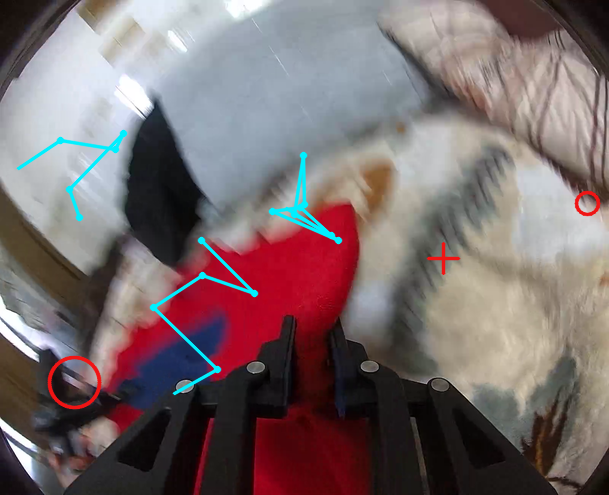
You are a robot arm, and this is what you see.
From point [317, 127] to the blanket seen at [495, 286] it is 29.2 cm.
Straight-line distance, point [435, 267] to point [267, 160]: 27.3 cm.
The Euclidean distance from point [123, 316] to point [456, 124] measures 74.9 cm.
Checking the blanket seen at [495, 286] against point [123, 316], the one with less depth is the blanket seen at [495, 286].
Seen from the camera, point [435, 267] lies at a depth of 14.5 cm.
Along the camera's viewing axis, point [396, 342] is 12.9 cm out.
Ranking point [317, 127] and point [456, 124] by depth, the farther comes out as point [317, 127].
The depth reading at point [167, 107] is 30.9 cm.
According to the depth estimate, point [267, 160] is 31.7 cm from the camera.
